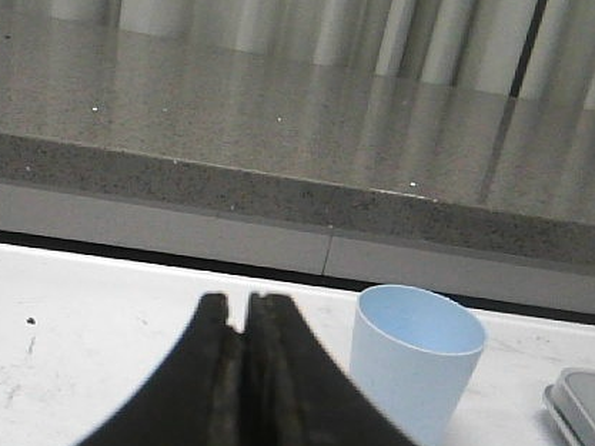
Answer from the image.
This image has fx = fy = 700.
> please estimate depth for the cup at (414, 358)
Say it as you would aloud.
thirty-nine centimetres
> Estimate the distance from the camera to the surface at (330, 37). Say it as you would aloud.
one hundred sixteen centimetres
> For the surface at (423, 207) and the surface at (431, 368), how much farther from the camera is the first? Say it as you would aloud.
twenty-one centimetres
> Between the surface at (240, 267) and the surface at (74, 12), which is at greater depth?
the surface at (74, 12)
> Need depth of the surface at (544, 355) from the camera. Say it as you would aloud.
fifty-nine centimetres
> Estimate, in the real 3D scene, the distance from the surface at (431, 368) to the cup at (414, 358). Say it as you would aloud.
one centimetre
